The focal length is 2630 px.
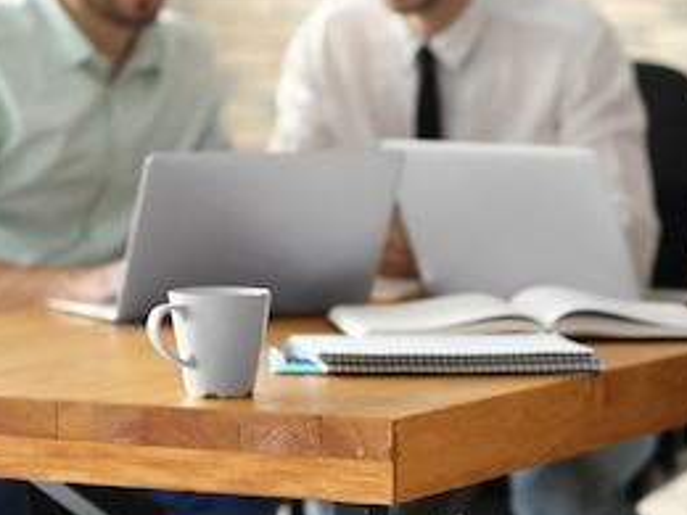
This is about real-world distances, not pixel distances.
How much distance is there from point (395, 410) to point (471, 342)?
0.35 metres

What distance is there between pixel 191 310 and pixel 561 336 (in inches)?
19.2

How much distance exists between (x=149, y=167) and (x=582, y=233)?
554mm

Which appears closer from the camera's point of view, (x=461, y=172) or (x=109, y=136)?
(x=461, y=172)

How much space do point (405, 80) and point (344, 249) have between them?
2.47ft

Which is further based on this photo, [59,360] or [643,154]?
[643,154]

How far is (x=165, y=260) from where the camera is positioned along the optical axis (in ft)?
9.17

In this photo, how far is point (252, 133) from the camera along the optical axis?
6168 mm

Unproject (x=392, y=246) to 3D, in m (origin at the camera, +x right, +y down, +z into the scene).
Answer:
(0.06, -0.01, 3.18)

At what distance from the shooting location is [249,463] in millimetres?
2188

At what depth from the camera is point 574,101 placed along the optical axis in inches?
142

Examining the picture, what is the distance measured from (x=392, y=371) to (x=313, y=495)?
0.30m

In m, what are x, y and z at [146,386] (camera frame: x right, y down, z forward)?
(-0.18, 0.12, 2.37)

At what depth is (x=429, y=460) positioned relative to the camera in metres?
2.19

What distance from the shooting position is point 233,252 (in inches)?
111

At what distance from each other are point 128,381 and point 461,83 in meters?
1.32

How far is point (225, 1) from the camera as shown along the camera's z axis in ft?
20.2

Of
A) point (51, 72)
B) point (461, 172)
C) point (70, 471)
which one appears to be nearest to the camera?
point (70, 471)

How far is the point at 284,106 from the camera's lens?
3.69 metres

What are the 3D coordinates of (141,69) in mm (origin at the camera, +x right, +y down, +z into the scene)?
(-279, -259, 3674)

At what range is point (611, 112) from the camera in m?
3.59

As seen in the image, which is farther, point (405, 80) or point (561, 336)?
point (405, 80)

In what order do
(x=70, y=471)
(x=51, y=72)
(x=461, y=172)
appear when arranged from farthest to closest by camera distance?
(x=51, y=72), (x=461, y=172), (x=70, y=471)
